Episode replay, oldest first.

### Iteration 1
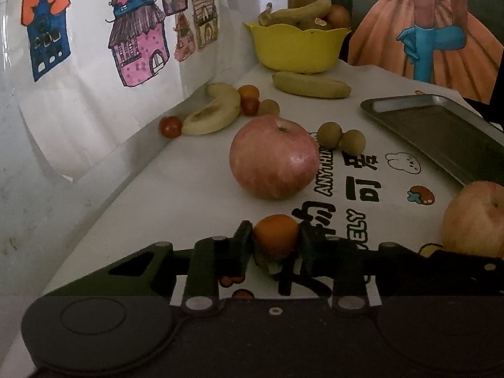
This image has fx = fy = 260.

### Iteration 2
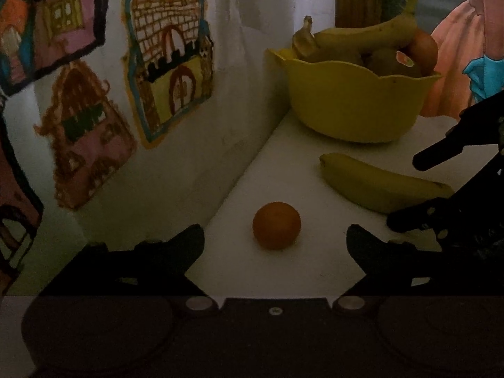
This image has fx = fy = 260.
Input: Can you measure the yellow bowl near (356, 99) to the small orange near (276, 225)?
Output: About 14 centimetres.
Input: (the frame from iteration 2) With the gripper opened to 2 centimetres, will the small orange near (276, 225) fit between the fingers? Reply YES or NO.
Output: NO.
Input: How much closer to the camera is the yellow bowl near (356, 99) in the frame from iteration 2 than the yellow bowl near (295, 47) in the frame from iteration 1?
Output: 19 centimetres.
